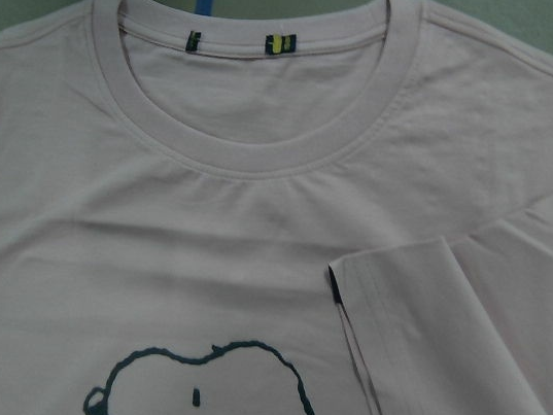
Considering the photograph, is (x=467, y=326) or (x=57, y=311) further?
(x=57, y=311)

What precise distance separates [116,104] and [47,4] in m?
0.086

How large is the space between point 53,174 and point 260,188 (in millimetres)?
120

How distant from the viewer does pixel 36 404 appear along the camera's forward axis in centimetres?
24.5

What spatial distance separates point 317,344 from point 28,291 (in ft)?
0.519

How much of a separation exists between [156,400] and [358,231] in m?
0.132

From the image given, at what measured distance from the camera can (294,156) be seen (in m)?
0.254

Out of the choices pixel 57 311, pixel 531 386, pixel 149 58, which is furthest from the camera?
pixel 149 58

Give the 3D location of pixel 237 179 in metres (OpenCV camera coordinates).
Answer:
(-0.021, -0.015, 0.256)

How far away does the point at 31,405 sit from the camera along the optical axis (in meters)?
0.245

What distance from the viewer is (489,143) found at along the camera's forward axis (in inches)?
9.53

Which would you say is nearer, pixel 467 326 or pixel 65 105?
pixel 467 326

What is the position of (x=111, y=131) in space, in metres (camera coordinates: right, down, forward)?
(-0.094, -0.044, 0.270)

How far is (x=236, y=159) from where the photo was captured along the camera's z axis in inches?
10.15

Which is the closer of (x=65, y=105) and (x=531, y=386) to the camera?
(x=531, y=386)

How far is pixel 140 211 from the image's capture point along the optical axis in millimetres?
259

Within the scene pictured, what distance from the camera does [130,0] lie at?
11.17 inches

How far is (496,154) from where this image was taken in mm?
241

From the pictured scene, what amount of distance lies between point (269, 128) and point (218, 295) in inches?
3.66

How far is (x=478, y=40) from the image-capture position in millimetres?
252

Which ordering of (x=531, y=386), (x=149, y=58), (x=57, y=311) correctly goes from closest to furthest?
(x=531, y=386) → (x=57, y=311) → (x=149, y=58)

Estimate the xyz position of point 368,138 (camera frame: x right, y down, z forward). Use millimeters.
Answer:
(48, -36, 251)

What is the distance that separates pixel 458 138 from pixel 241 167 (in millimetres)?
114
